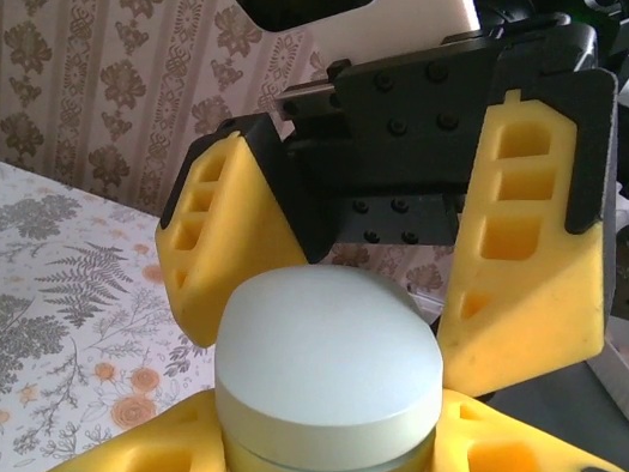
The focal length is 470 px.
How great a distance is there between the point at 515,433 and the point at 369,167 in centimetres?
10.8

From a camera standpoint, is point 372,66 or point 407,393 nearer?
point 407,393

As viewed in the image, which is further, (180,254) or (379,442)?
(180,254)

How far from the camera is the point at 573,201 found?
0.282 feet

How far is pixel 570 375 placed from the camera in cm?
76.4

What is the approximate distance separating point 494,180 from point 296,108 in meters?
0.09

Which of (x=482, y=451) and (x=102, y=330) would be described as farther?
(x=102, y=330)

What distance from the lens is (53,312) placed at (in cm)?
49.4

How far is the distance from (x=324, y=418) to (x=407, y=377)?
15 mm

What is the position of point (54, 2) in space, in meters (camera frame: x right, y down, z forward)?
(-0.362, -0.324, 0.655)

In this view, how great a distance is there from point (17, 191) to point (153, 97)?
23.2 centimetres

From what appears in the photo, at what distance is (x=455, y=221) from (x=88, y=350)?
1.411ft

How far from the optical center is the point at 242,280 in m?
0.15

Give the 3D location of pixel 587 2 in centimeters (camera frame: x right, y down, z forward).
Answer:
(11.7, -10.0, 19.9)

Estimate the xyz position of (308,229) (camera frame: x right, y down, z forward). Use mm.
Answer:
(-2, -2, 179)

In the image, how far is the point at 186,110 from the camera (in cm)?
71.1

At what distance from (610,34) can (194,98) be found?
0.60 metres

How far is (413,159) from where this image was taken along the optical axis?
153 millimetres

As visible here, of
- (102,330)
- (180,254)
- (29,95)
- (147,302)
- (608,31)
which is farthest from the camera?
(29,95)

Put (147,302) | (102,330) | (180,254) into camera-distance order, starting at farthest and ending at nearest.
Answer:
(147,302)
(102,330)
(180,254)

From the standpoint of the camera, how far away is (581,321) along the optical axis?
0.292ft

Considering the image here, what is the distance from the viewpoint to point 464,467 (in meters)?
0.06

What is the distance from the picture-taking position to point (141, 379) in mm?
463
